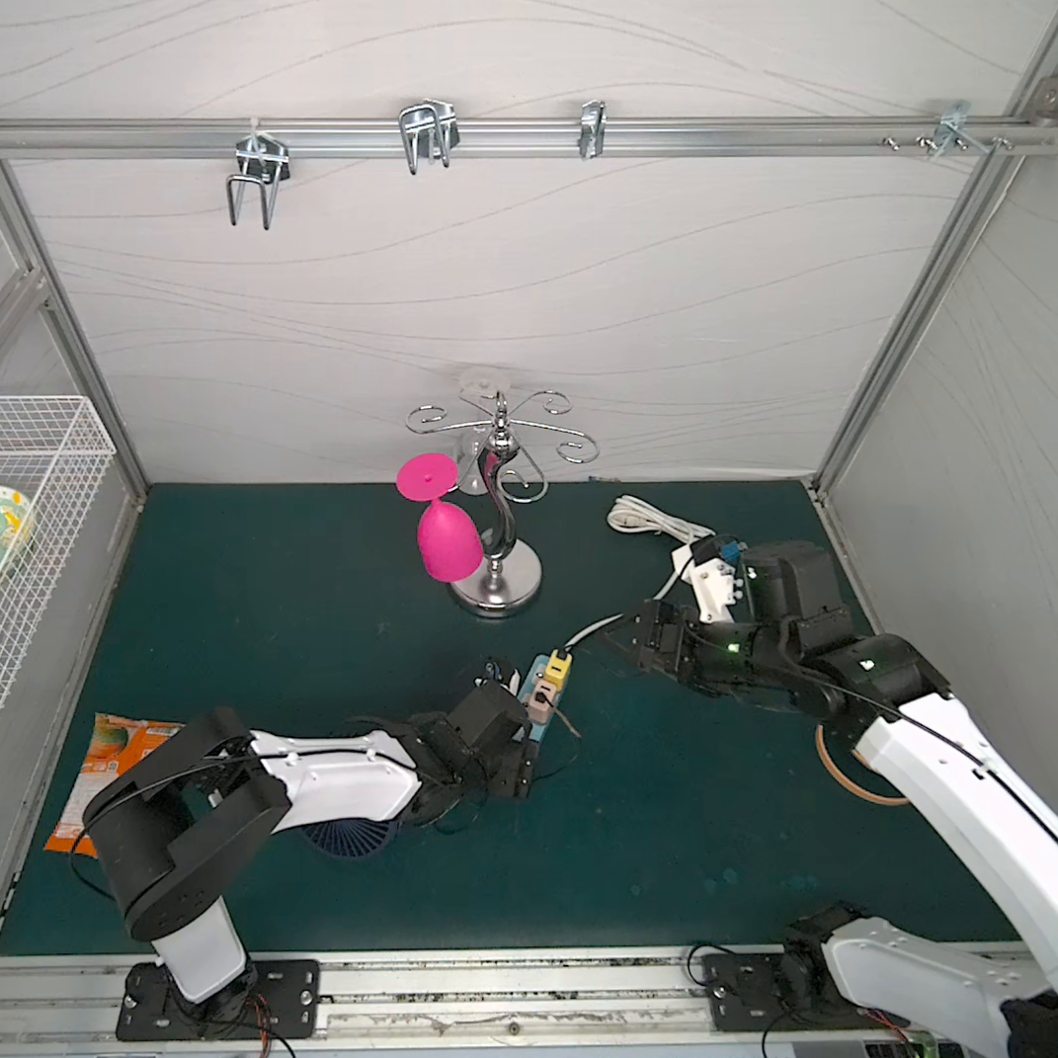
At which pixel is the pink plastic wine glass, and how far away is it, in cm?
(448, 543), 93.3 cm
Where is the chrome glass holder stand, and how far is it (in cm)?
(499, 467), 93.5 cm
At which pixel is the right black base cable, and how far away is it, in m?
(776, 1057), 0.722 m
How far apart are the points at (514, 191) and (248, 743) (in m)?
0.733
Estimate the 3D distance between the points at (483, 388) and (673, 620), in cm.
44.7
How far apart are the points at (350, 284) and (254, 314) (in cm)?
15.3
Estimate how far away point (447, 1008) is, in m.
0.749
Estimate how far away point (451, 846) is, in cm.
86.1
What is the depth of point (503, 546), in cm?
103.9
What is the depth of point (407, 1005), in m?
0.760
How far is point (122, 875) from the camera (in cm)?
45.6
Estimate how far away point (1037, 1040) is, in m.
0.430
